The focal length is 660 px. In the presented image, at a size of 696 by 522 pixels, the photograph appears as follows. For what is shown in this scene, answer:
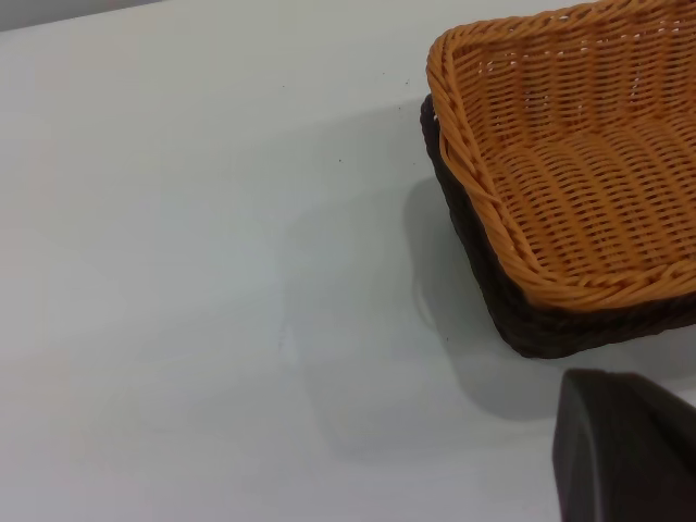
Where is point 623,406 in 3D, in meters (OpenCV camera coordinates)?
(0.043, 0.022, 0.107)

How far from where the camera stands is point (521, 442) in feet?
1.398

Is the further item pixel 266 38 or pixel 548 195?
pixel 266 38

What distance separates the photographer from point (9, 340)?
46.6 cm

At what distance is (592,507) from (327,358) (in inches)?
15.12

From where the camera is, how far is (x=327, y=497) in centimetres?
40.9

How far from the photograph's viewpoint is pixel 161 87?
0.603 metres

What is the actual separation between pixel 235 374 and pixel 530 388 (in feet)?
0.648

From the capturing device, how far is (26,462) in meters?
0.422

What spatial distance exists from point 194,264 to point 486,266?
234 millimetres

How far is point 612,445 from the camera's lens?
0.094m

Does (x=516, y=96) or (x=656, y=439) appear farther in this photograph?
(x=516, y=96)

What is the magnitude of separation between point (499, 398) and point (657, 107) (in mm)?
247

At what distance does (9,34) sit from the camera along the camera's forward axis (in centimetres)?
64.6

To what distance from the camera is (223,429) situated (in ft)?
1.419

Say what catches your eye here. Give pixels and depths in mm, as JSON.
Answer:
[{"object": "stacked brown basket", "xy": [587, 185], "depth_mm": 461}]

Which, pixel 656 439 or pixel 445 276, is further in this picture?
pixel 445 276

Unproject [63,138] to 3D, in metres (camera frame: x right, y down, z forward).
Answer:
(-0.246, -0.110, 0.569)
